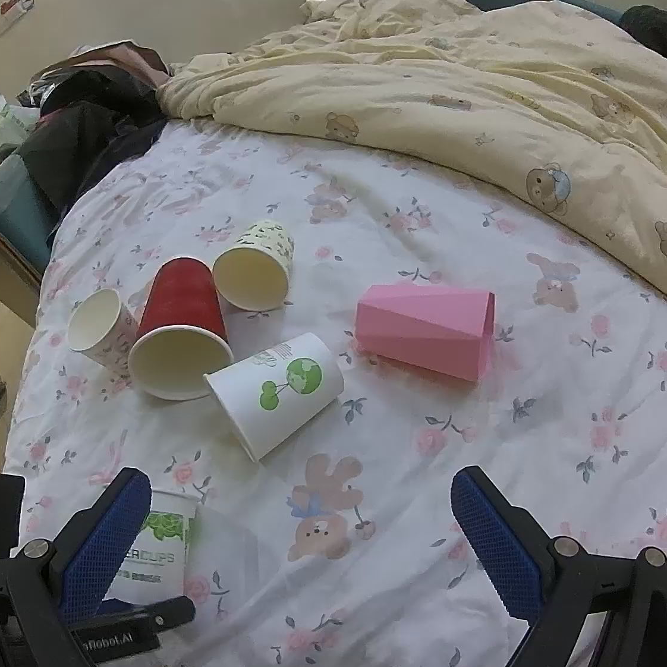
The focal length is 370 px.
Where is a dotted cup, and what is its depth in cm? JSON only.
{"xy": [255, 268], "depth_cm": 30.6}
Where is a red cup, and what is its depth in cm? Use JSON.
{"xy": [178, 339], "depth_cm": 26.7}
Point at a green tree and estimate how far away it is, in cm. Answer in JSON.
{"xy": [279, 392], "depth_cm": 23.2}
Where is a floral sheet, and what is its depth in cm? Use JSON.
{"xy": [433, 594], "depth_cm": 18.0}
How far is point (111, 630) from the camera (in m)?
0.120
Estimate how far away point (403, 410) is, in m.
0.257
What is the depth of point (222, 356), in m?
0.286
